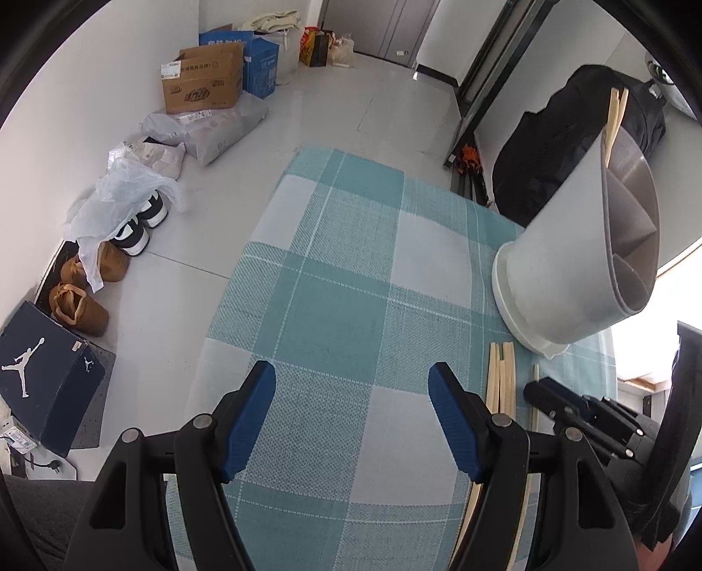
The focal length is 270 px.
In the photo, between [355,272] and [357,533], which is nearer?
[357,533]

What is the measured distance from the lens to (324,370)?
0.15 m

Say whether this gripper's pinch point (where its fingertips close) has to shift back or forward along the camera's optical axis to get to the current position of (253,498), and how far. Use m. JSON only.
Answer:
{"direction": "back", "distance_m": 0.018}

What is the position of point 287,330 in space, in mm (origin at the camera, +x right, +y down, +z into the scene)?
(-37, 18, 157)

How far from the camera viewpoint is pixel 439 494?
0.13 metres

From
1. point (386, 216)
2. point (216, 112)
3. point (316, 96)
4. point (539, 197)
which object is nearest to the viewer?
point (386, 216)

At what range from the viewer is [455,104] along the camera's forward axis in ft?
4.54

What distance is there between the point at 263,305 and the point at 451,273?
143mm

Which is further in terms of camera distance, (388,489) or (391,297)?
(391,297)

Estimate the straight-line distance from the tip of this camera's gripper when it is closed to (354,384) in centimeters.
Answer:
2.8

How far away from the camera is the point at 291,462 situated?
127 millimetres

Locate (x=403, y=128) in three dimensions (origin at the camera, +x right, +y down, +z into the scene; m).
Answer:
(0.240, -0.773, 1.033)

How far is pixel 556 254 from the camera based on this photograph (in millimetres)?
136

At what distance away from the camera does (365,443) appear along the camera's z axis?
141mm

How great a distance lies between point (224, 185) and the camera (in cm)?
69.7

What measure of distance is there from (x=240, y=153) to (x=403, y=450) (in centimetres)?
94.5

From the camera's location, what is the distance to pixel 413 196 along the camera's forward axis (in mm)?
231

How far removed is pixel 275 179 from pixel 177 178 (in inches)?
13.03

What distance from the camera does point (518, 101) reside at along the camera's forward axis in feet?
2.26

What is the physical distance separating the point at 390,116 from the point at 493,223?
113.7 cm

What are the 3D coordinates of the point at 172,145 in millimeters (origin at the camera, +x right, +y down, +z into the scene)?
(-607, -527, 665)

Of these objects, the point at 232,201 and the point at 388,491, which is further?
the point at 232,201

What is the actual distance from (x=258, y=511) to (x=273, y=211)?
7.79 inches

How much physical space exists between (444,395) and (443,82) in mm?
2479

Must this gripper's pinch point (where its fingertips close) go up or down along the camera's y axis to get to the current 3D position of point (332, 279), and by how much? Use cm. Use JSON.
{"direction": "up", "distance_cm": 4.8}

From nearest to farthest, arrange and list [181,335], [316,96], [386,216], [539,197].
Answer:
[386,216], [539,197], [181,335], [316,96]

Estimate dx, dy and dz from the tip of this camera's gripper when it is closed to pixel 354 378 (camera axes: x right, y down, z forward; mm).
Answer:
(3, 12, 25)
